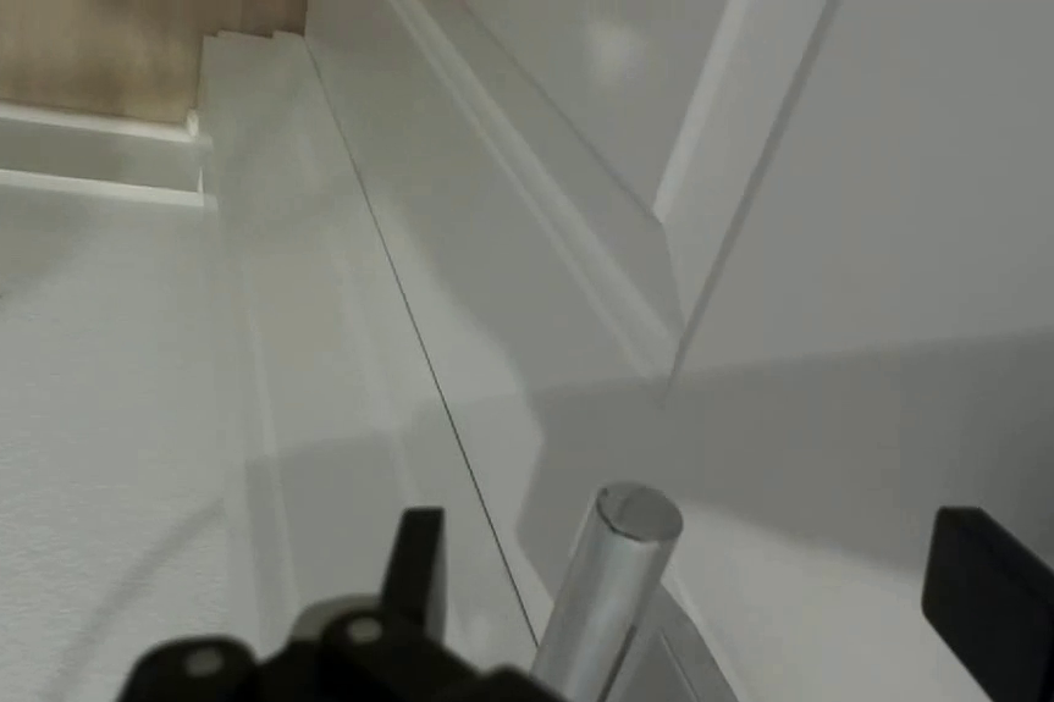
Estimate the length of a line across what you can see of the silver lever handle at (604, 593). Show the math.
Physical size ≈ 1.8 cm
Opposite edges: (564, 577), (641, 609)
Size in pixels = sqrt((641 - 564)^2 + (609 - 577)^2) = 83 px
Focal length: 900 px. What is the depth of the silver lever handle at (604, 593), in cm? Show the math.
Depth = focal length * physical size / size in pixels = 900 * 1.8 / 83 = 19.5 cm
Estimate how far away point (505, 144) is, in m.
0.426
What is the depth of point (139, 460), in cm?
59.4
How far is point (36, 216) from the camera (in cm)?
80.5
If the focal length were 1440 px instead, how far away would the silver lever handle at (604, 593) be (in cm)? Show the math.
Depth = focal length * physical size / size in pixels = 1440 * 1.8 / 83 = 31.2 cm
